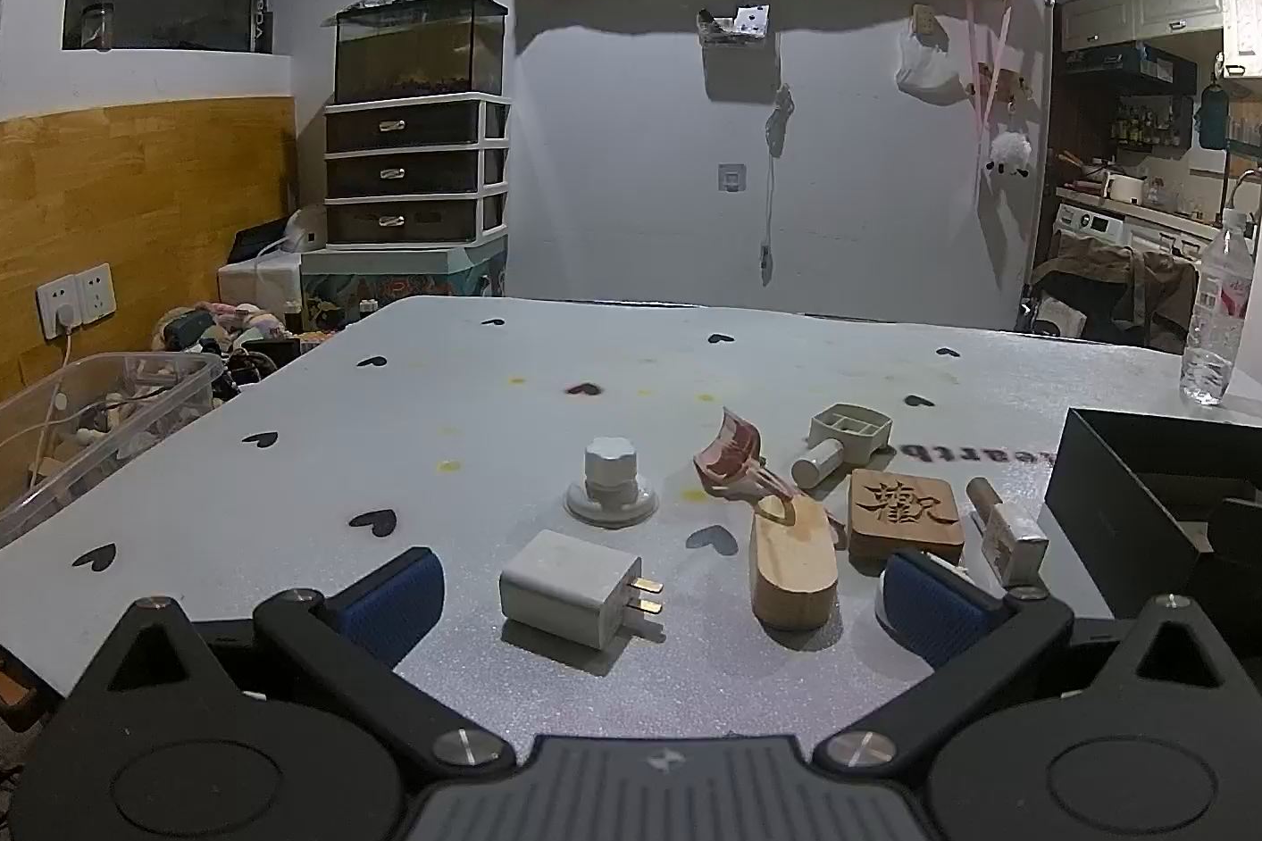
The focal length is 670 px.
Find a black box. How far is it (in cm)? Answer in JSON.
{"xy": [1139, 527], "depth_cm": 27.8}
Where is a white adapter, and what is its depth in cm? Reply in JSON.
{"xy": [568, 587], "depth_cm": 27.8}
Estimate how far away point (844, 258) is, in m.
1.34
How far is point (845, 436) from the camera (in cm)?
44.3
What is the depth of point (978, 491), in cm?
38.1
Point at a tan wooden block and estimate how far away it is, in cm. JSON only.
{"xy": [896, 511], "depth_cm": 35.9}
